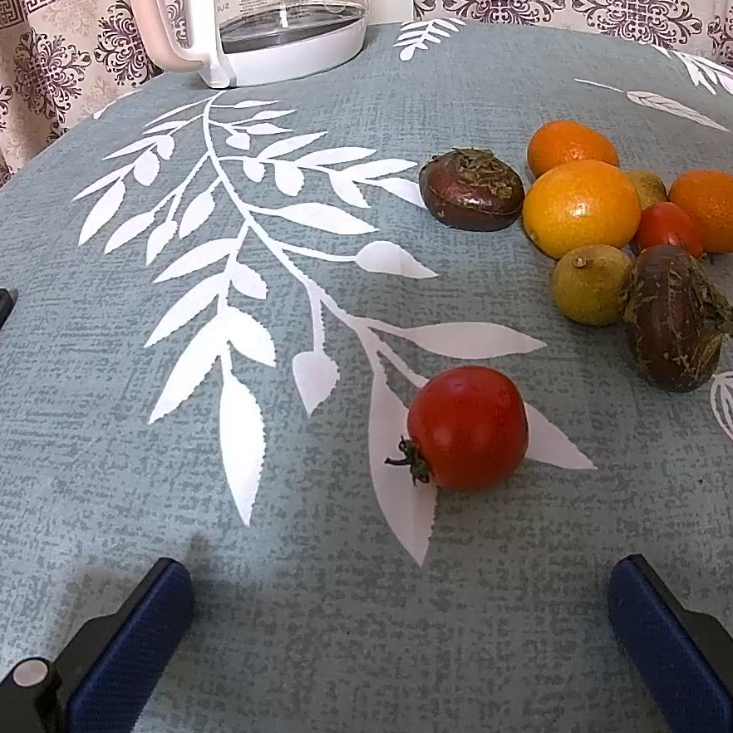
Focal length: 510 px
[request] If the two objects switched spots, which would shift right in the camera's view, the small red tomato located at (464,440) or the yellow-green fruit located at (589,279)? Return JSON.
[reply] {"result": "the small red tomato"}
[request] If the yellow-green fruit located at (589,279) and the small red tomato located at (464,440) were swept leftward together in the camera's view, which of the small red tomato located at (464,440) or the yellow-green fruit located at (589,279) would be at the back, liable to be bumped from behind? Return JSON.
[reply] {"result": "the yellow-green fruit"}
